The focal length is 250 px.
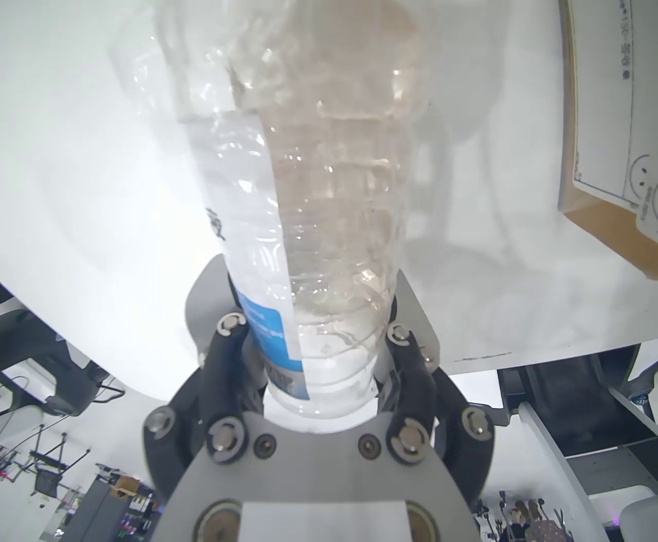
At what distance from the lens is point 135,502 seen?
143.46 inches

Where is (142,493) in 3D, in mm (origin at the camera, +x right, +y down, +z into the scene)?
(-2955, 3670, 3738)

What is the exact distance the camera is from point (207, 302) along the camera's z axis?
0.102 metres

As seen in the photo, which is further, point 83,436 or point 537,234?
point 83,436

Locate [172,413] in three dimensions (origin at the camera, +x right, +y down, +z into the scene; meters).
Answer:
(-0.041, 0.039, 0.067)

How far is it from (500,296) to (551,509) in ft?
12.191

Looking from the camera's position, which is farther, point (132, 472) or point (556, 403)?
point (132, 472)

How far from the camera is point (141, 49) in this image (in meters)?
0.086

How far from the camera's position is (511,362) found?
167 mm

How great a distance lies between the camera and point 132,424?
6.706 ft

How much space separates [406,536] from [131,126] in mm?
170

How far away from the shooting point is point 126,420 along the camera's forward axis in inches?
79.69

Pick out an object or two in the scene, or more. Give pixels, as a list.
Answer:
- clear water bottle [329,206]

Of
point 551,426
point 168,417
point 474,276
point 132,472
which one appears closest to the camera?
point 168,417

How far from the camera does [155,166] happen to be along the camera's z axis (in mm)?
115

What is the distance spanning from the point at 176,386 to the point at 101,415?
2.814 meters

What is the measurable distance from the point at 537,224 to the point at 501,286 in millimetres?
36

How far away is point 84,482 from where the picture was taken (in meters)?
3.734
